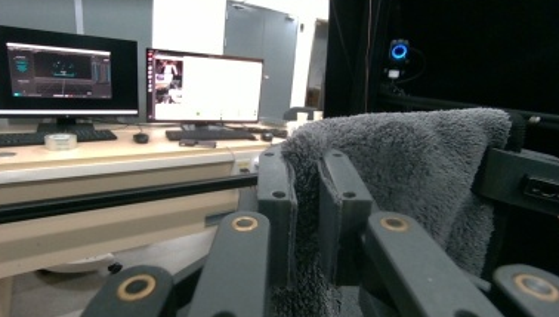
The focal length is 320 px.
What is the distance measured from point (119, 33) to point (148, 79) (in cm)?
34.4

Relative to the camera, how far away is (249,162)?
1.511 m

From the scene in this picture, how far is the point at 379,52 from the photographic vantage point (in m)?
1.358

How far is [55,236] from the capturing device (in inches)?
45.63

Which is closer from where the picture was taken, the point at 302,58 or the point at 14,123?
the point at 14,123

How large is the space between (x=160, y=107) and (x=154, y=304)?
1674mm

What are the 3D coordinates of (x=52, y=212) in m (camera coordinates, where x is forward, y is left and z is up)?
(0.826, 0.602, -0.143)

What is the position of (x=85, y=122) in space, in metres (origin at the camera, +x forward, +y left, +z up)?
(1.551, 0.966, 0.180)

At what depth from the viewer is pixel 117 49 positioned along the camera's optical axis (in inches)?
57.06

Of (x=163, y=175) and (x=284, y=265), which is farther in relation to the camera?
(x=163, y=175)

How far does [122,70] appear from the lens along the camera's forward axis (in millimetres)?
1479

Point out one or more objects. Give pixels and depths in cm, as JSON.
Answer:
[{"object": "towel", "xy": [400, 162], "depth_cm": 14.7}]

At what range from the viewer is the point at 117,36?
1.622 meters

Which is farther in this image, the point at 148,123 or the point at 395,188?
the point at 148,123

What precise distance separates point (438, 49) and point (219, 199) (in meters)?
1.127

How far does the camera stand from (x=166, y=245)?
1961 mm

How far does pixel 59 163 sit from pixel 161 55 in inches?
27.85

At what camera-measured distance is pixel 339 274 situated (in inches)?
3.18
